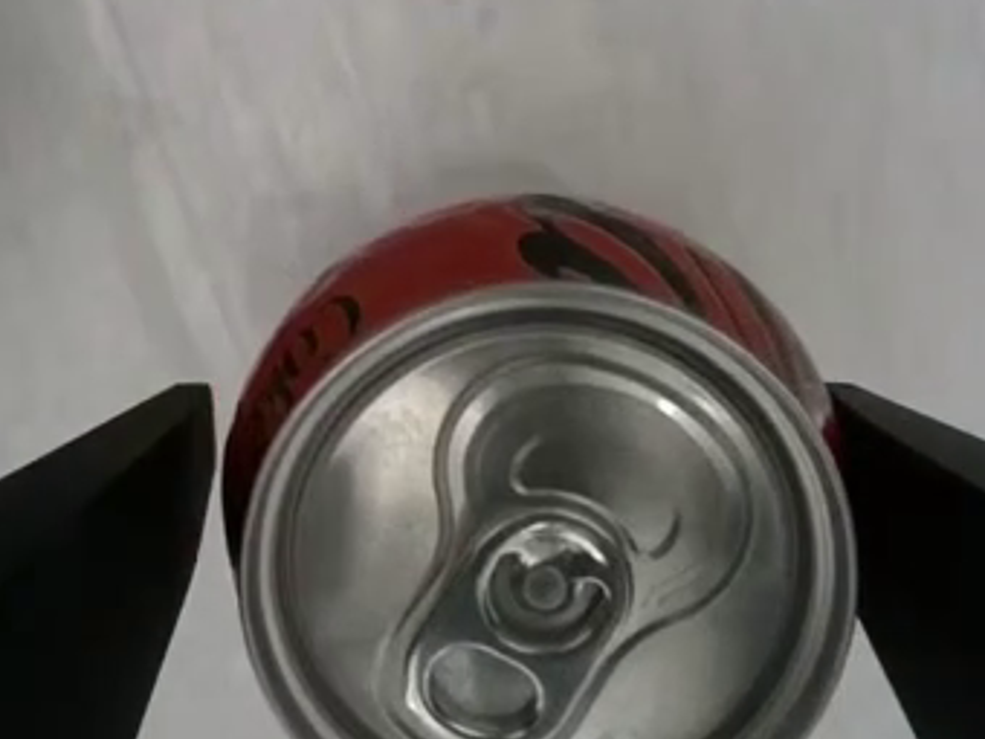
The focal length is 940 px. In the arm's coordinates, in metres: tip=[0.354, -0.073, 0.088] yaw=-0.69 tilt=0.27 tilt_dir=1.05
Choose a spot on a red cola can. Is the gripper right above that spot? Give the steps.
Red cola can: pixel (537, 540)
Going straight down, the gripper lands at: (501, 423)
Error right in the picture ~ 0.003 m
Error up in the picture ~ -0.003 m
Picture right, in the arm's axes = (cos(yaw), sin(yaw)) = (cos(-0.69), sin(-0.69)) = (0.771, -0.637)
Picture up, in the arm's axes = (-sin(yaw), cos(yaw)) = (0.637, 0.771)
Move = error right * picture right + error up * picture up = 0.003 * (0.771, -0.637) + (-0.003) * (0.637, 0.771) = (0.000, -0.004) m
Target = tip + move = (0.354, -0.073) + (0.000, -0.004) = (0.354, -0.077) m
Length of the move = sqrt(0.000**2 + (-0.004)**2) = 0.004 m
Lined up (within 0.02 m)? 0.004 < 0.02, so yes
